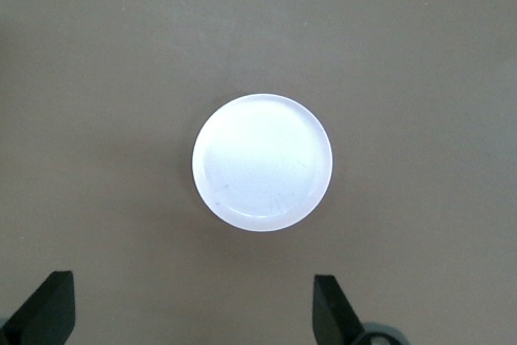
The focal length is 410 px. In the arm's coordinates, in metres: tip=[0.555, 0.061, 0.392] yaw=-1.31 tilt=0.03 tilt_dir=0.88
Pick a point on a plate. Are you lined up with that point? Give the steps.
Plate: at (262, 163)
Going straight down, the gripper lands at: (219, 154)
Gap right in the image: about 0.059 m
Gap up in the image: about -0.013 m
Image right, in the arm's axes = (cos(yaw), sin(yaw)) = (cos(-1.31), sin(-1.31)) = (0.258, -0.966)
Image up, in the arm's axes = (-sin(yaw), cos(yaw)) = (0.966, 0.258)
Move = gap right * image right + gap up * image up = 0.059 * (0.258, -0.966) + (-0.013) * (0.966, 0.258) = (0.003, -0.060) m
Target = tip + move = (0.555, 0.061) + (0.003, -0.060) = (0.558, 0.001) m
Length of the move = sqrt(0.003^2 + (-0.060)^2) = 0.060 m
Lined up (within 0.02 m)? 0.060 >= 0.02, so no
